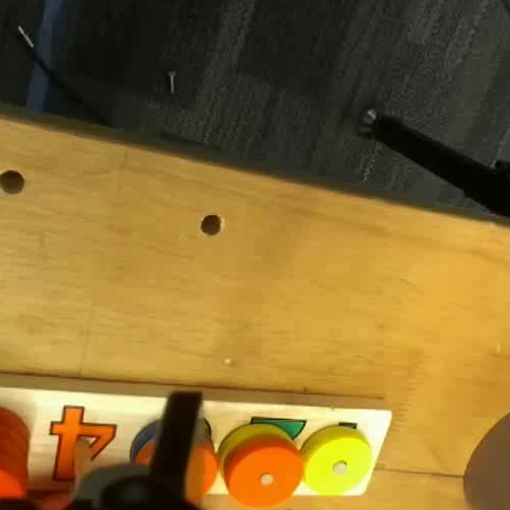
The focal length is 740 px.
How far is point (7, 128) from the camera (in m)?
0.276
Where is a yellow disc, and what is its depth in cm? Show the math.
Pixel: (336, 450)
Endpoints: (303, 460), (370, 460)
Size in pixels = 370 − 303 = 67 px
Physical size ≈ 3.5 cm
Depth = focal length × physical size ÷ size in pixels = 740 × 3.5 ÷ 67 = 38.7 cm
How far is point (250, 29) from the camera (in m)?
1.146
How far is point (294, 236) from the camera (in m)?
0.326
